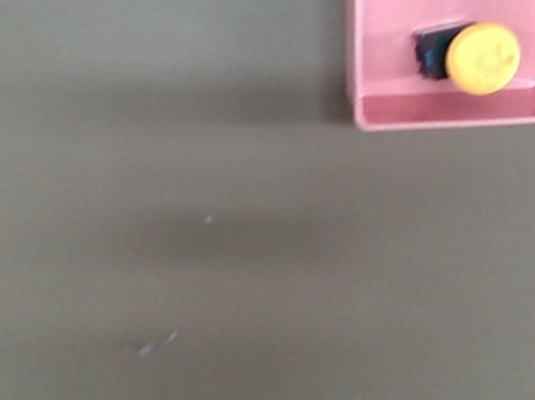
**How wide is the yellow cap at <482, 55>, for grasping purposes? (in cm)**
roughly 4.0 centimeters

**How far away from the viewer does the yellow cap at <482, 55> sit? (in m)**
roughly 0.361 meters

